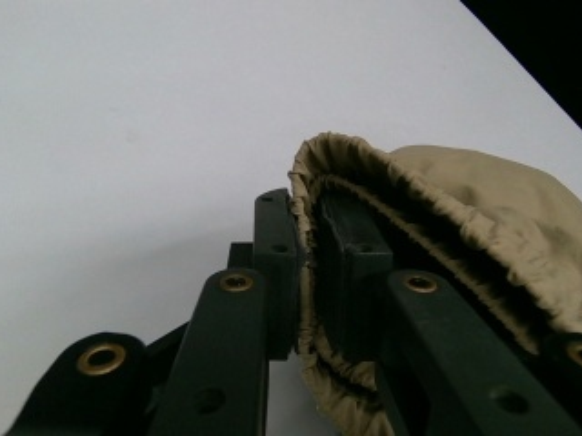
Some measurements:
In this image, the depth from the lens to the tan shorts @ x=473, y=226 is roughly 8.9 centimeters.
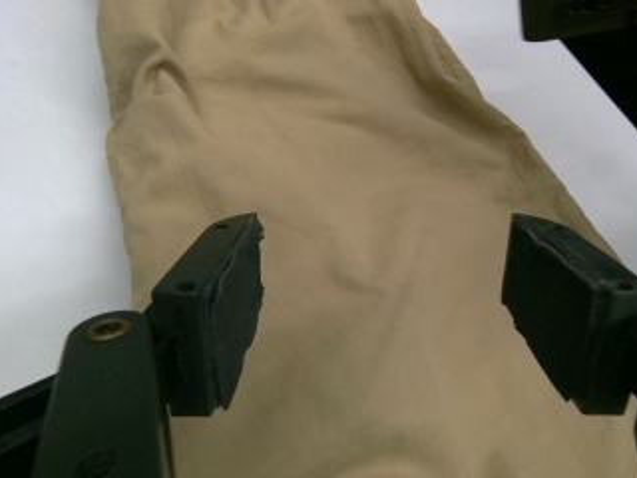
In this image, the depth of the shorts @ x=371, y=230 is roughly 22.3 centimeters.
